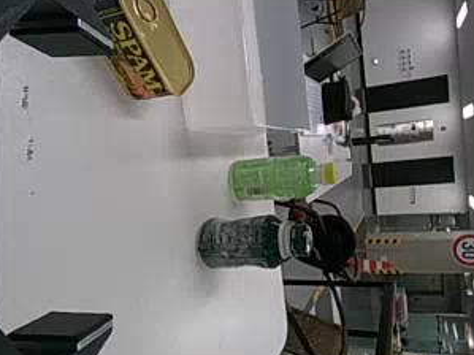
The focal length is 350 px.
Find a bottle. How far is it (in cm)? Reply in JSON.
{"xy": [257, 241], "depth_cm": 39.4}
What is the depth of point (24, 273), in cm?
22.7
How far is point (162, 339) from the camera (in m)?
0.347
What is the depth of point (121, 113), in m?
0.318
